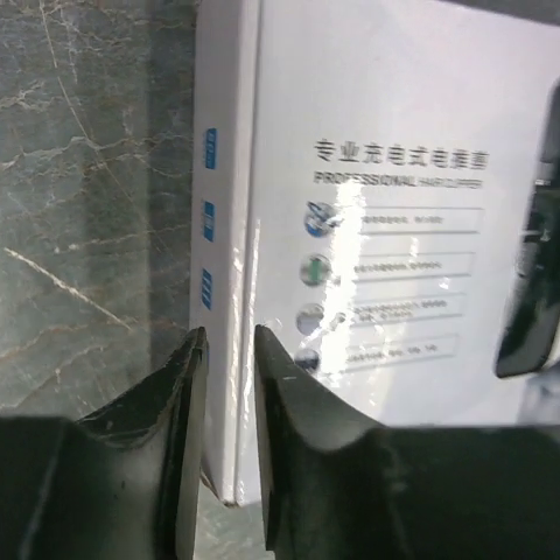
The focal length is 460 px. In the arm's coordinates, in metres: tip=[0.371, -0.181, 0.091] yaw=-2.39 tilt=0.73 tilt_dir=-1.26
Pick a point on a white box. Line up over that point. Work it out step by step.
White box: pixel (372, 133)
Where the gripper would land: (171, 282)
Error right in the picture ≈ 0.066 m
Error up in the picture ≈ 0.067 m
Picture right, in the arm's axes = (cos(yaw), sin(yaw)) = (cos(-2.39), sin(-2.39)) = (-0.731, -0.683)
Picture up, in the arm's axes = (-sin(yaw), cos(yaw)) = (0.683, -0.731)
Move = error right · picture right + error up · picture up = 0.066 · (-0.731, -0.683) + 0.067 · (0.683, -0.731) = (-0.002, -0.094) m
Goal = tip + move = (0.371, -0.181) + (-0.002, -0.094) = (0.369, -0.275) m
Distance to move = √((-0.002)² + (-0.094)²) = 0.094 m
Lined up before the move (within 0.02 m)? 0.094 ≥ 0.02, so no
